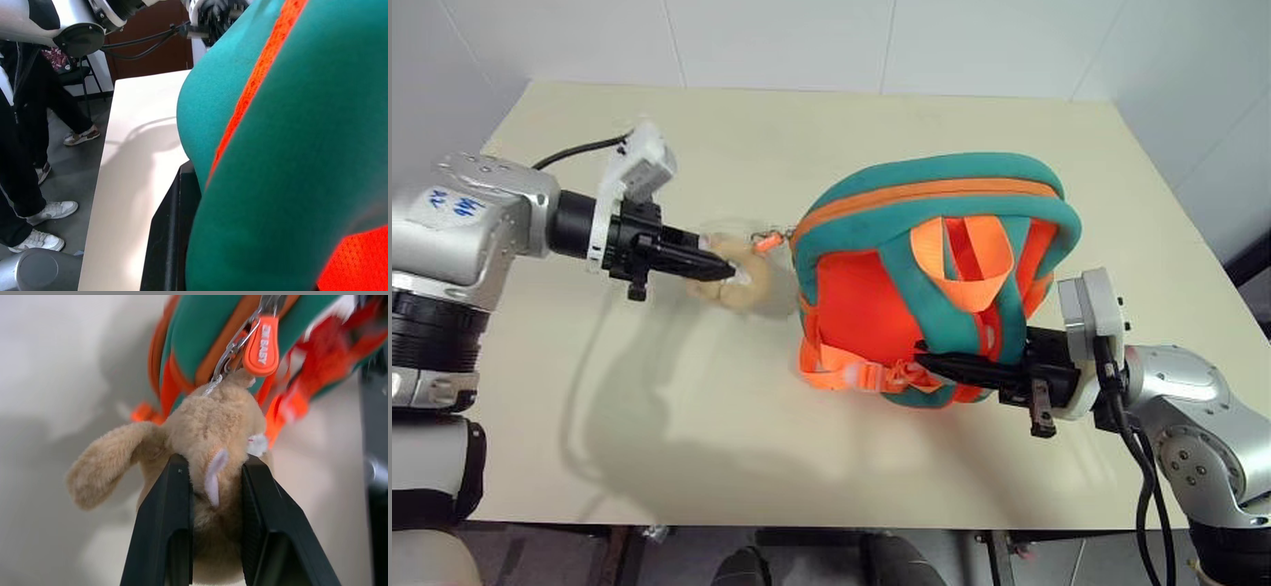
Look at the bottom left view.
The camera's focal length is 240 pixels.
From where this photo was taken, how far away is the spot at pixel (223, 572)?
7.7 cm

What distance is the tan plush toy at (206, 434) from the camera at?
8.3 cm

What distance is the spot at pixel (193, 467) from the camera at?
7.4 cm

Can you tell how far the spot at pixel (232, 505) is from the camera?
7.4 cm

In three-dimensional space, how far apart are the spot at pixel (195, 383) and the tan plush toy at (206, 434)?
6.0 cm

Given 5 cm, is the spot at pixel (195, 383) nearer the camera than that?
no

